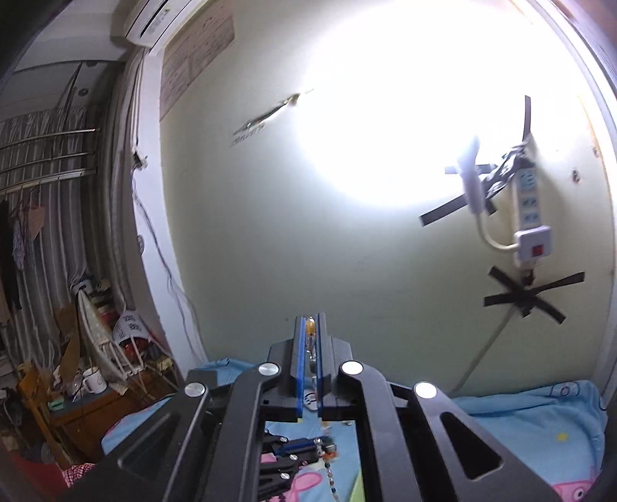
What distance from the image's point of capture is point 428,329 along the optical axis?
1.314 feet

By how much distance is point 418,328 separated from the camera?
0.410 m

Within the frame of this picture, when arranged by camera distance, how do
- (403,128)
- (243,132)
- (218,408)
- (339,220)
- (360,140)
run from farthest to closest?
(243,132) → (339,220) → (360,140) → (403,128) → (218,408)

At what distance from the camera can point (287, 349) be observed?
0.089m

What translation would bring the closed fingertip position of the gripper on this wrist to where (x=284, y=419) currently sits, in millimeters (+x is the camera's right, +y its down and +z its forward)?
(-9, 13, -66)

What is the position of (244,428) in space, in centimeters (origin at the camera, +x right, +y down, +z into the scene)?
(-1.7, 4.3, 4.9)

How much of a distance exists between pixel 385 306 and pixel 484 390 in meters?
0.302

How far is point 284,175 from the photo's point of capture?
1.617ft

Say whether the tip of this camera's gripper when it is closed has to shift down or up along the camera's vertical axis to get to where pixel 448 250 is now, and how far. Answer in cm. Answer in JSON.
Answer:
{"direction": "up", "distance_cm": 5.7}

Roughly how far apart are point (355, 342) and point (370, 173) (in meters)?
0.350

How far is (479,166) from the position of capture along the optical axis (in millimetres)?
284

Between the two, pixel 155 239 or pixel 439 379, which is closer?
pixel 439 379

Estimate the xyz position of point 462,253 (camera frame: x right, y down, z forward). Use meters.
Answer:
(0.260, -0.014, 0.342)

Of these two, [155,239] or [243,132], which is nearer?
[243,132]

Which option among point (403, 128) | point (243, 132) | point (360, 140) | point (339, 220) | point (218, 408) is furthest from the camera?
point (243, 132)

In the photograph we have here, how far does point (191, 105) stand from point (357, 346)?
2.978 ft

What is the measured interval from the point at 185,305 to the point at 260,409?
0.930 m

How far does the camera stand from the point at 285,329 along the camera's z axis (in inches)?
23.48

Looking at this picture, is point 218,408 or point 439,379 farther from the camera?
point 439,379

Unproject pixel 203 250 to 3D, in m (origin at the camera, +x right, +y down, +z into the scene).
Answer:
(-0.344, -0.038, 0.716)

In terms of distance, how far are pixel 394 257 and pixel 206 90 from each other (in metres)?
0.757

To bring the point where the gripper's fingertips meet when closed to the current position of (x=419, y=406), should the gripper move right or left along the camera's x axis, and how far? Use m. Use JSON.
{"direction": "right", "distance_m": 0.032}

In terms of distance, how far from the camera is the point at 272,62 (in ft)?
1.426

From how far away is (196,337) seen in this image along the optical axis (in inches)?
33.94

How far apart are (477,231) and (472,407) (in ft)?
1.115

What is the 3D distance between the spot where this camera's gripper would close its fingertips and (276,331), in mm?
519

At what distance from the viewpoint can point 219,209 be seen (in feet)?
2.071
